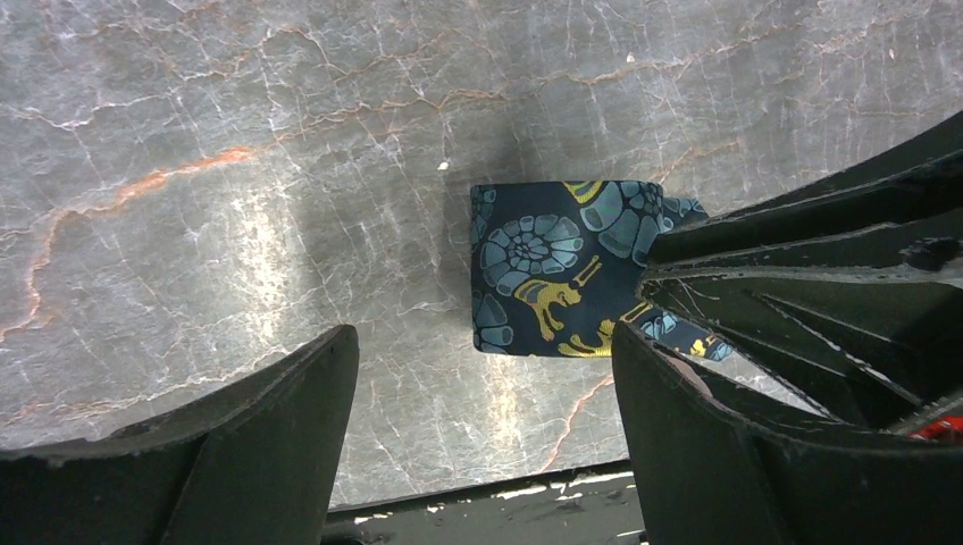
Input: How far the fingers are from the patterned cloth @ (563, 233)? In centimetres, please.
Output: About 5.5 centimetres.
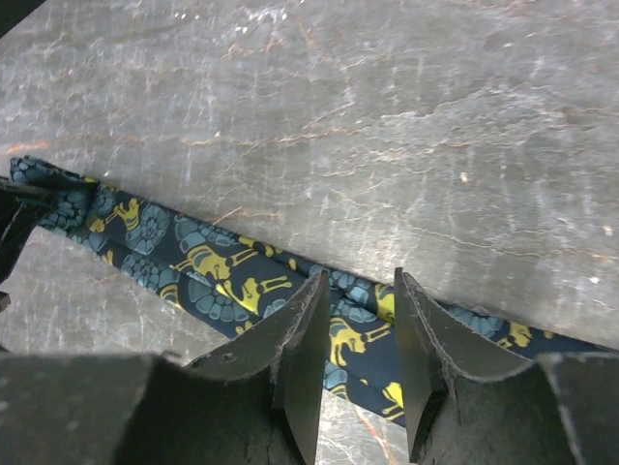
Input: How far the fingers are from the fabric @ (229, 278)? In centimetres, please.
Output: About 13.1 centimetres.
